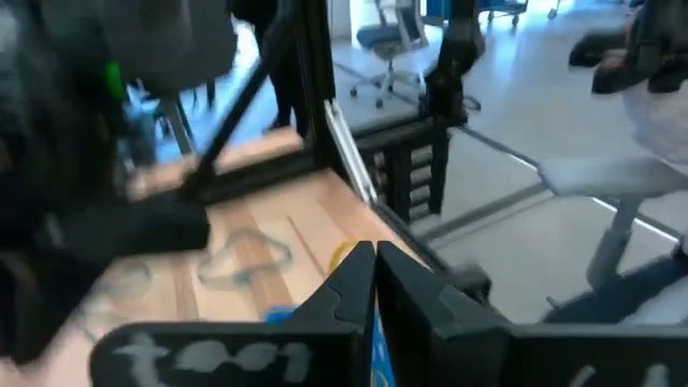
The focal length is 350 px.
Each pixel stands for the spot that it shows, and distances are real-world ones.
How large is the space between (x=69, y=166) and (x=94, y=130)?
22mm

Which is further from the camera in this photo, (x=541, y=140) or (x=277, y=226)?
(x=541, y=140)

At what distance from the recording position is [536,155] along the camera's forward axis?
2.124 meters

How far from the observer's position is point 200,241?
18.9cm

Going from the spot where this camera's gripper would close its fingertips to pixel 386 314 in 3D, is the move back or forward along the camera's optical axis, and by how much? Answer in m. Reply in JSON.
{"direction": "back", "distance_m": 0.021}

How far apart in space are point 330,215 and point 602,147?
2330mm

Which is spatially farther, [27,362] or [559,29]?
[559,29]

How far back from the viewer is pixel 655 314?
523 mm

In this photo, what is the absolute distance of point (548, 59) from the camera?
3.669m

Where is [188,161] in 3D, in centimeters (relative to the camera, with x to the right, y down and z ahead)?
(-28.0, -6.3, 61.5)

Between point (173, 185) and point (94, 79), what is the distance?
384 mm

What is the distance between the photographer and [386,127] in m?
0.623

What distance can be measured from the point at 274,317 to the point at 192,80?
185 mm

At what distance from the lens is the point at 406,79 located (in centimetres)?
317.3

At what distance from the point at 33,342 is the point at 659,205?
2.227 meters

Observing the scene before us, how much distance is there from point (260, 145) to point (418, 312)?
61.3 cm

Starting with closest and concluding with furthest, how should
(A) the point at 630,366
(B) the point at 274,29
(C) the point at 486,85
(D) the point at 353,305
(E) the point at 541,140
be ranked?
(A) the point at 630,366
(D) the point at 353,305
(B) the point at 274,29
(E) the point at 541,140
(C) the point at 486,85

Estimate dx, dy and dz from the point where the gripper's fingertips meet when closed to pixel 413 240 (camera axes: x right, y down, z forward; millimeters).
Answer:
(68, 31, 297)

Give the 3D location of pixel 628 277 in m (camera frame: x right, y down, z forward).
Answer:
(0.538, 0.154, 0.656)

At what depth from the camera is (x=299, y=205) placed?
1.597 feet

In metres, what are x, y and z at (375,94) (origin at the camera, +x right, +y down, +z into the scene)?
(0.260, -0.914, 3.087)

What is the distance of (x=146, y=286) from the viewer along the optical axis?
384 mm

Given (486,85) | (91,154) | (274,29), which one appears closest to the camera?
(91,154)

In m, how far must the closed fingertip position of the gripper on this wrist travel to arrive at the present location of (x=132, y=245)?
0.112

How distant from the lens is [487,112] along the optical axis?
2.716 metres

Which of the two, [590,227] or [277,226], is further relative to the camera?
[590,227]

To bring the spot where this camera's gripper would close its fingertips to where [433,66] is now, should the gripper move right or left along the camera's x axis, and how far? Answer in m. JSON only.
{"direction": "right", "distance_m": 0.137}
